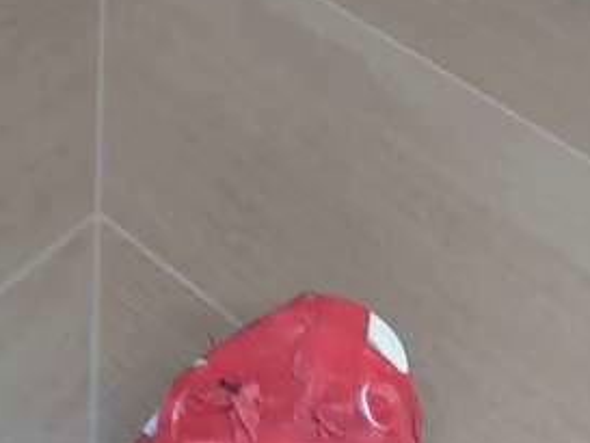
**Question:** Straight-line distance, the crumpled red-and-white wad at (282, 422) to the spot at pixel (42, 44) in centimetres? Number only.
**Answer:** 19.4

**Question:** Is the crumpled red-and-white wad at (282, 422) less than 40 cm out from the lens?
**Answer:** yes

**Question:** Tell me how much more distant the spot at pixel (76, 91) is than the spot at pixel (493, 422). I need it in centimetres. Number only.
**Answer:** 5.9

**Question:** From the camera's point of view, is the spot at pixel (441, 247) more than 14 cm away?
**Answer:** yes

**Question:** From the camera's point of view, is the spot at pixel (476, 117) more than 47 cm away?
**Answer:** no

